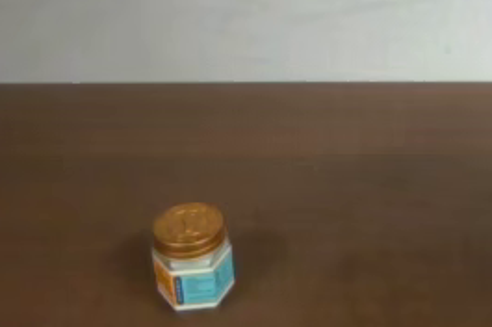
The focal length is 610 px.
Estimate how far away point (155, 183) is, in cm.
46.2
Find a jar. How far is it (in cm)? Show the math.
Location: (192, 244)
Opposite edges: (193, 203), (193, 309)
Size in pixels = 309 - 203 = 106 px
Actual size ≈ 5.9 cm
Depth = focal length · actual size / size in pixels = 610 · 5.9 / 106 = 34.0 cm
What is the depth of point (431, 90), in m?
0.61
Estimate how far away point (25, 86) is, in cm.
62.2
